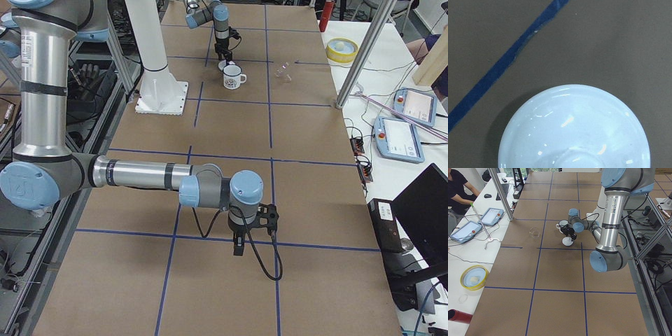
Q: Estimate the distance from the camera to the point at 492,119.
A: About 0.183 metres
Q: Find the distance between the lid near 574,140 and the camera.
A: About 0.174 metres
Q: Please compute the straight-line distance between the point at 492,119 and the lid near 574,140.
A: About 0.064 metres
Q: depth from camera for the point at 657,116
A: About 0.187 metres
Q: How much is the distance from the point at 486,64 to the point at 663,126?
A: About 0.144 metres
